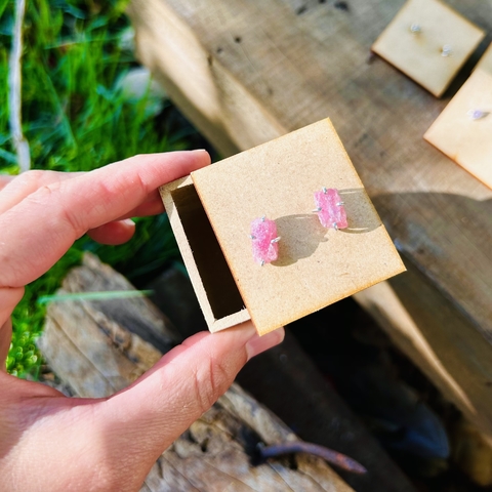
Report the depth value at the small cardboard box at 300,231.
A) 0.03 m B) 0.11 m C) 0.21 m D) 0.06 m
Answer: C
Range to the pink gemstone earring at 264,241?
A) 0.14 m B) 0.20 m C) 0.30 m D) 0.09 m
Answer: B
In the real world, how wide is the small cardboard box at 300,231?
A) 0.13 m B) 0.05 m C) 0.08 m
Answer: B
